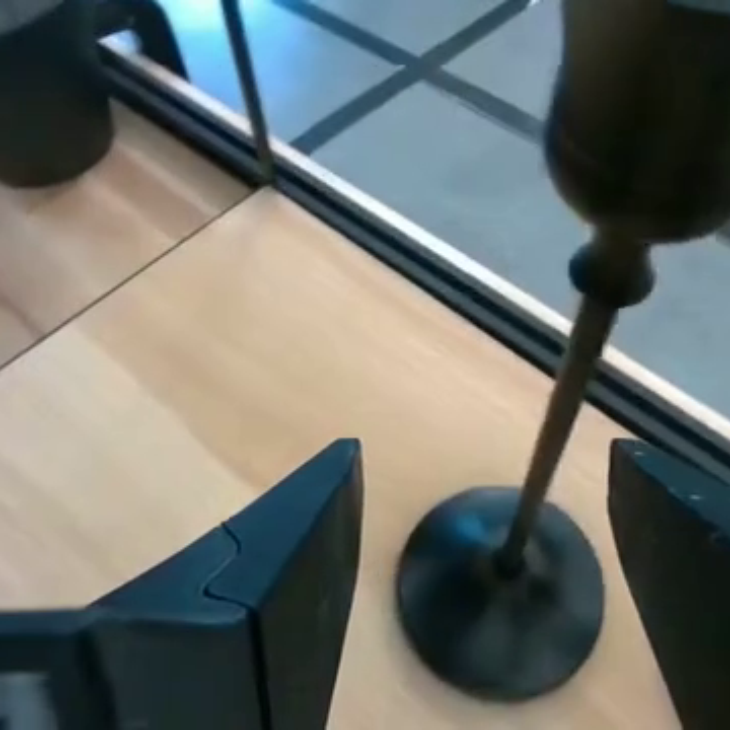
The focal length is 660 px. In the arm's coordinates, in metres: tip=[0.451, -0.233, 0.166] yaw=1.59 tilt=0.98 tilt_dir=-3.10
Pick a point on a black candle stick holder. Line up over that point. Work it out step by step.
Black candle stick holder: pixel (499, 589)
Going straight down, the gripper lands at: (481, 647)
Error right in the image ~ 0.006 m
Error up in the image ~ 0.016 m
Image right, in the arm's axes = (cos(yaw), sin(yaw)) = (cos(1.59), sin(1.59)) = (-0.019, 1.000)
Image up, in the arm's axes = (-sin(yaw), cos(yaw)) = (-1.000, -0.019)
Move = error right * image right + error up * image up = 0.006 * (-0.019, 1.000) + 0.016 * (-1.000, -0.019) = (-0.016, 0.006) m
Goal = tip + move = (0.451, -0.233) + (-0.016, 0.006) = (0.435, -0.227) m
Distance to move = sqrt((-0.016)**2 + 0.006**2) = 0.017 m
Lined up to begin with (within 0.02 m)? 0.017 < 0.02, so yes
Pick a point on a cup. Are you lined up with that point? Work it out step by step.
Cup: pixel (696, 102)
Going straight down, the gripper lands at: (481, 647)
Error right in the image ~ 0.014 m
Error up in the image ~ 0.003 m
Image right, in the arm's axes = (cos(yaw), sin(yaw)) = (cos(1.59), sin(1.59)) = (-0.019, 1.000)
Image up, in the arm's axes = (-sin(yaw), cos(yaw)) = (-1.000, -0.019)
Move = error right * image right + error up * image up = 0.014 * (-0.019, 1.000) + 0.003 * (-1.000, -0.019) = (-0.003, 0.014) m
Goal = tip + move = (0.451, -0.233) + (-0.003, 0.014) = (0.448, -0.219) m
Distance to move = sqrt((-0.003)**2 + 0.014**2) = 0.014 m
Lined up (within 0.02 m)? 0.014 < 0.02, so yes
